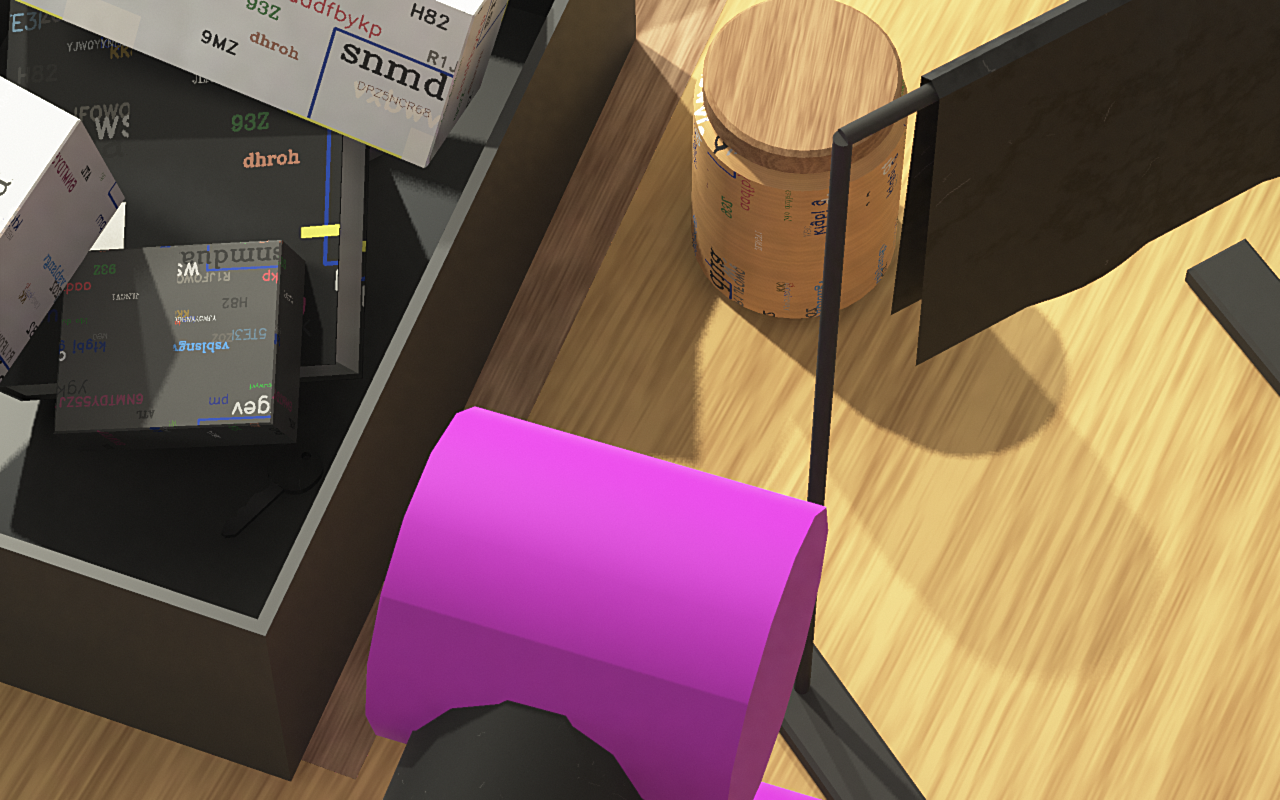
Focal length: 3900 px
I'd like the distance from the camera to the jar at (783,152). Use a full sentence. The camera depth at the jar at (783,152) is 1.52 meters.
Find the real distance, not the image one, between the box at (181,347) and the spot at (826,272). Use a full sentence. In the real scene, the box at (181,347) and the spot at (826,272) are separated by 0.33 meters, point to point.
Distance of the jar at (783,152) relative to the spot at (734,649)? Use a full sentence. As the crow flies, the spot at (734,649) to the jar at (783,152) is 0.49 meters.
Distance of the spot at (1110,167) relative to the spot at (140,137)? Use a full sentence. From the spot at (140,137) to the spot at (1110,167) it is 0.44 meters.
Give the depth of the spot at (140,137) relative to the camera. Use a full sentence. The spot at (140,137) sits 1.56 meters from the camera.
quick check: the spot at (1135,603) or the spot at (826,272) closer to cam? Use a full sentence. Between the spot at (1135,603) and the spot at (826,272), the lens is nearest to the spot at (826,272).
Next: the spot at (734,649) or the box at (181,347), which is closer to the camera? Use a full sentence. Out of the spot at (734,649) and the box at (181,347), closest to the camera is the spot at (734,649).
